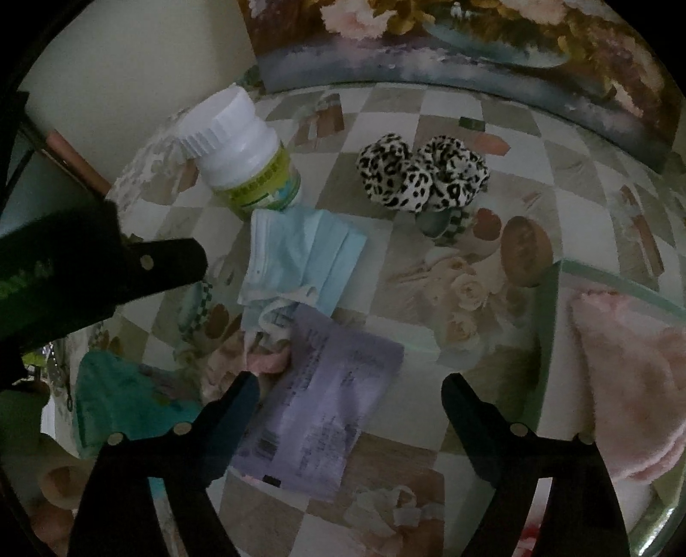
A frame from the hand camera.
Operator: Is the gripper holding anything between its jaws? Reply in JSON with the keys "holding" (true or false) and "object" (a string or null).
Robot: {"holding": false, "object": null}
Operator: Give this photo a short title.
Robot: Gripper above a cluttered patterned table
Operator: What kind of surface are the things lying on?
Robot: They are on a table covered with a checkered cloth printed with flowers and other pictures.
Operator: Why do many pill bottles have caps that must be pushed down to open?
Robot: To keep children from opening them
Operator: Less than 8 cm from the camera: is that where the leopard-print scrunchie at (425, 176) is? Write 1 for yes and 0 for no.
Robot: 0
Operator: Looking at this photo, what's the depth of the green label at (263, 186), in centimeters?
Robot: 15.3
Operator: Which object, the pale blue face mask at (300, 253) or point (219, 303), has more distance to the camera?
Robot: point (219, 303)
